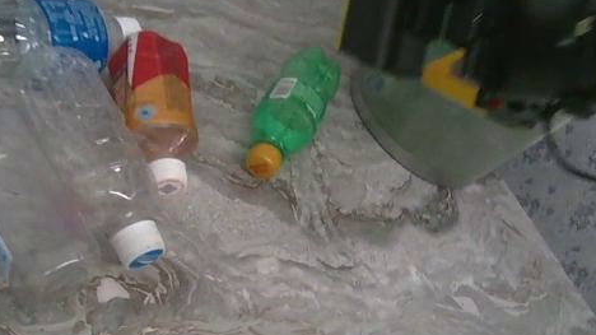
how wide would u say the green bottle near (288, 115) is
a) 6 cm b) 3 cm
a)

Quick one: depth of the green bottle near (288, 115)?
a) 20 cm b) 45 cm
b)

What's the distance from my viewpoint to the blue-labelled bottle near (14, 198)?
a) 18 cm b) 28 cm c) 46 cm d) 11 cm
b)

